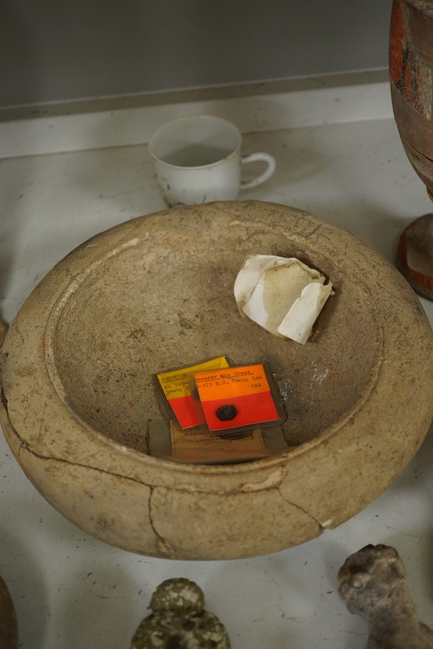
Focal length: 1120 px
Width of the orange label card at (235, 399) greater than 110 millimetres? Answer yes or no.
no
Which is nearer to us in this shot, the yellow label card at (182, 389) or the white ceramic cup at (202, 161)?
the yellow label card
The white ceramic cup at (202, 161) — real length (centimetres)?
9.6 centimetres
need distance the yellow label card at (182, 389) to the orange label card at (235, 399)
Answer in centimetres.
3.6 centimetres
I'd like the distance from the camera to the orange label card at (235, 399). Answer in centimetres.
73.5 centimetres
